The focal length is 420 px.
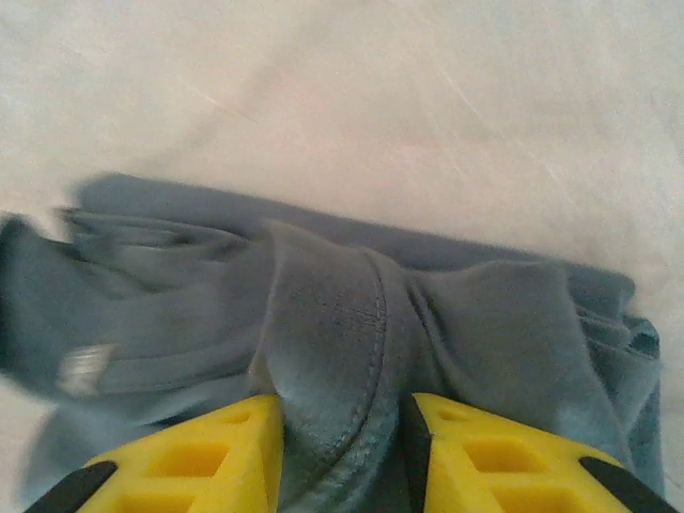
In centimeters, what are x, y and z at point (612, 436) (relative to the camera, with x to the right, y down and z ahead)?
(5.3, 3.4, 7.9)

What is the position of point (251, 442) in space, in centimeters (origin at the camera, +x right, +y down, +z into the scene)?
(-1.4, 3.1, 6.9)

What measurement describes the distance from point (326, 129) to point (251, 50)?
5.3cm

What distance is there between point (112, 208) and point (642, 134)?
7.75 inches

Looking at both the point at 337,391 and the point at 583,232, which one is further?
the point at 583,232

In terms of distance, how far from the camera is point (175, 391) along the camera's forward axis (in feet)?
0.42

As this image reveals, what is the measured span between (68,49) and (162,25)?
8.1 cm

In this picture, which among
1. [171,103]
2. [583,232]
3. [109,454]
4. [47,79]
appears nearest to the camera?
[109,454]

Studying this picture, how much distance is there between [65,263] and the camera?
0.17 metres

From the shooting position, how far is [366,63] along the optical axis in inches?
5.97

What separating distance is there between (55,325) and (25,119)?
17.9cm

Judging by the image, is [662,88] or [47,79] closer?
[662,88]

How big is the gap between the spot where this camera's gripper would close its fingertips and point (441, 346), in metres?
0.03

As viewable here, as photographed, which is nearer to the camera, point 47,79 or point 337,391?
point 337,391

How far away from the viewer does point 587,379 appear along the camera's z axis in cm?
8.2

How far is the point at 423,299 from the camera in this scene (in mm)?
105

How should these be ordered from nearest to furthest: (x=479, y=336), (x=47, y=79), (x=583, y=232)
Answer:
(x=479, y=336) < (x=583, y=232) < (x=47, y=79)

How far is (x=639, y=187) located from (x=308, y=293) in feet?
0.31

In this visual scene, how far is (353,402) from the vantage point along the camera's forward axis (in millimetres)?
86

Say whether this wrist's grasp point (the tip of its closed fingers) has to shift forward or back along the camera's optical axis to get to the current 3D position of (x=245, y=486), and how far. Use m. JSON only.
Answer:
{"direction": "back", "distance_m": 0.031}

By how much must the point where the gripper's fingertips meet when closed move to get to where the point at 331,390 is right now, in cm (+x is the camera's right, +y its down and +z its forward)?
(-0.3, -0.8, -0.6)

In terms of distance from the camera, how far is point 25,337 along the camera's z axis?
165mm

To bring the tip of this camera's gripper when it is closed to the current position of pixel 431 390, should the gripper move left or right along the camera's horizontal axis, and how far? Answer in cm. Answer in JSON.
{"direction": "right", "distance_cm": 1.9}

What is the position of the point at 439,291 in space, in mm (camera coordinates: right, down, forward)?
(26, 8, 105)

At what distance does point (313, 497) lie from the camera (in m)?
0.09

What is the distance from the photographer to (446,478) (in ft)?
0.20

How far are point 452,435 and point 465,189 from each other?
8.6 centimetres
